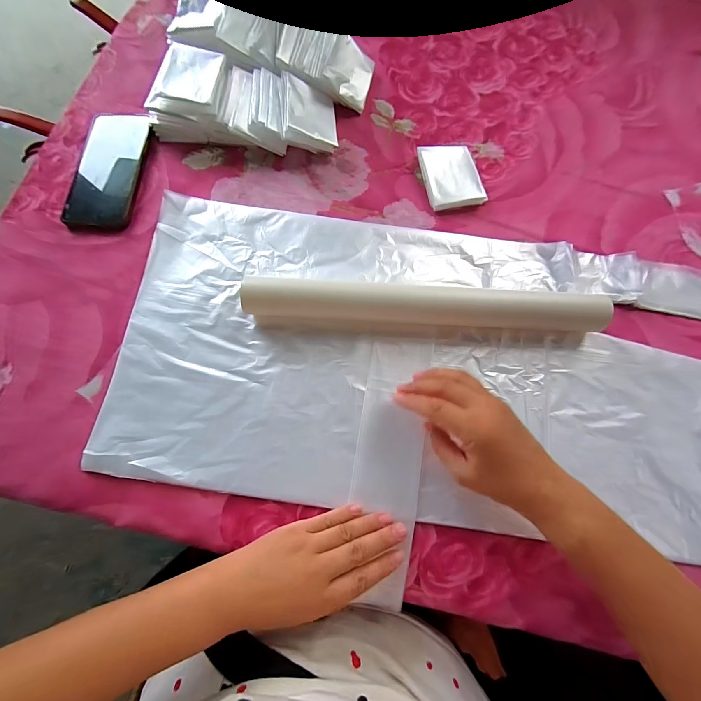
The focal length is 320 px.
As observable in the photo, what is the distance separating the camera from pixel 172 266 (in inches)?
14.00

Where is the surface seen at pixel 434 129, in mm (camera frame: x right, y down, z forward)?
(108, -284, 413)

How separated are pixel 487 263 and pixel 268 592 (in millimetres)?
373

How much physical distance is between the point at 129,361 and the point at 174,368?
4.4cm

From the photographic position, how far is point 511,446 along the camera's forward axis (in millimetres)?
231

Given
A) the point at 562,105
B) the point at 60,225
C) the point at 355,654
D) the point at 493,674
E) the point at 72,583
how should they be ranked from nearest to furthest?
the point at 355,654 → the point at 493,674 → the point at 60,225 → the point at 562,105 → the point at 72,583

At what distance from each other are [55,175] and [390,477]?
52.1 centimetres

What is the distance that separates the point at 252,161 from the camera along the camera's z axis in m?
0.394

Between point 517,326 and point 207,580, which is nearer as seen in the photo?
point 207,580

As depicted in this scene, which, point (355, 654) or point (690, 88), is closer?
point (355, 654)

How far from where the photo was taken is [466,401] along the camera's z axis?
25.1cm

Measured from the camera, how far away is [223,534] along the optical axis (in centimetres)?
29.3

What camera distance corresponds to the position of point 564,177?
40.0 cm

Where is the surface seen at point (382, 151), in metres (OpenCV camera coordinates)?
(0.040, -0.248, 0.401)

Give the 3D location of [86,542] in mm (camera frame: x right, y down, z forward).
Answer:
(-635, 461, 771)

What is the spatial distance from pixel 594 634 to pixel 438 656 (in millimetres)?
133

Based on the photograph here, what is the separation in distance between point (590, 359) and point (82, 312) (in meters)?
0.534

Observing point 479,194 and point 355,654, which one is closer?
point 355,654

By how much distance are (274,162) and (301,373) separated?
0.267 m

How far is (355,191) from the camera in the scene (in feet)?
1.264

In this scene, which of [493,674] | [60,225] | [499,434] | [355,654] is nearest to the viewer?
[499,434]

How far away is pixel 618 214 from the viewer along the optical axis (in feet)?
1.250

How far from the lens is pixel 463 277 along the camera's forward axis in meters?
0.356
